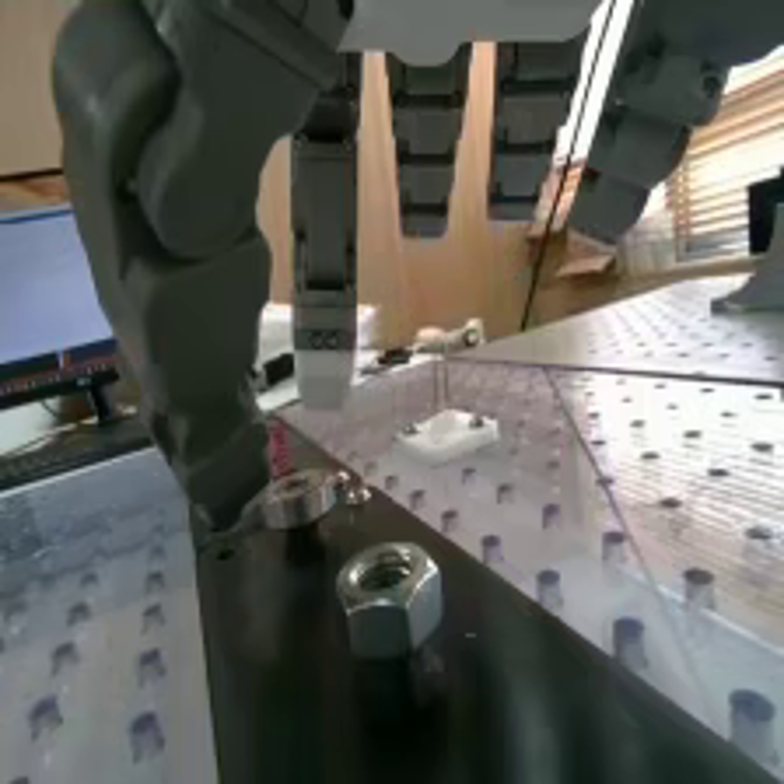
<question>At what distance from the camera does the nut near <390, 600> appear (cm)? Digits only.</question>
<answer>8.5</answer>
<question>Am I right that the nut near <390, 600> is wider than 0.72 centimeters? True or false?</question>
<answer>True</answer>
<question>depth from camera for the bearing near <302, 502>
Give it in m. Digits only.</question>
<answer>0.146</answer>
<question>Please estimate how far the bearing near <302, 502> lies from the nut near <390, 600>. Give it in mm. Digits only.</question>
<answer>67</answer>
